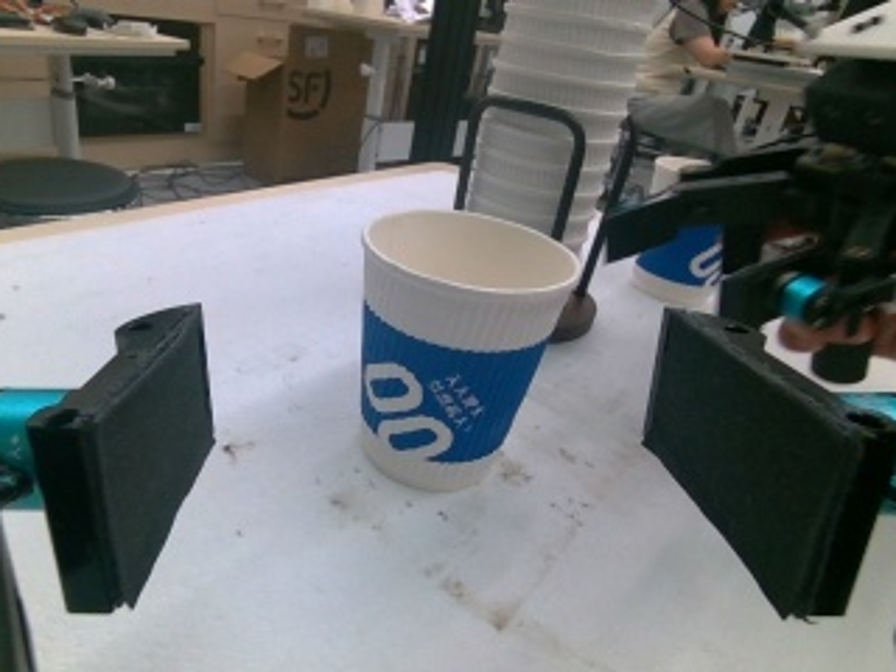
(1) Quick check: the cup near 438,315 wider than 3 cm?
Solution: yes
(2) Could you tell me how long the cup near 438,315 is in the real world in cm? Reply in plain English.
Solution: About 10.7 cm.
